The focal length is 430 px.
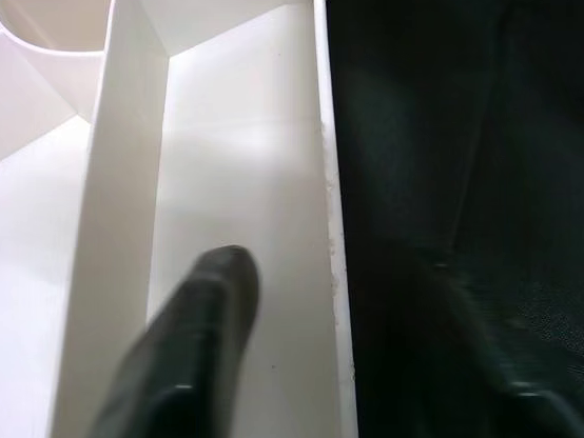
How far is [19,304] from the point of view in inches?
5.89

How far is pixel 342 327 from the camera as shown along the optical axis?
7.8 centimetres

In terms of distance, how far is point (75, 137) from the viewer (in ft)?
0.599

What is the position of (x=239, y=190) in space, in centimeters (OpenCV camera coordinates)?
(-1.9, -1.0, 15.5)

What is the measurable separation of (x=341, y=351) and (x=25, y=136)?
176 millimetres

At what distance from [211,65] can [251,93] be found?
42 mm

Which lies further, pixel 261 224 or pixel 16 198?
pixel 16 198

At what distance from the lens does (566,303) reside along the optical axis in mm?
97

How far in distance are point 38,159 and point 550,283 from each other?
193 millimetres

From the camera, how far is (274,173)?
0.153 metres

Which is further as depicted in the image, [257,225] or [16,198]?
[16,198]

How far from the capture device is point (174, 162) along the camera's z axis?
0.538 feet

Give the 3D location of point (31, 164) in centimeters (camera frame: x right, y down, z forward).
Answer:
(-11.3, -2.3, 18.3)

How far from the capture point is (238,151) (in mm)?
161

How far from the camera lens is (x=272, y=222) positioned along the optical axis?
13.4cm

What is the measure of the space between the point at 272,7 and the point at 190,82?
47 millimetres

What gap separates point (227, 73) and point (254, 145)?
0.122 ft

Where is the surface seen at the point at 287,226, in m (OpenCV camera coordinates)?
(-0.001, 0.002, 0.129)

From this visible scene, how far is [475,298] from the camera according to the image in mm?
75
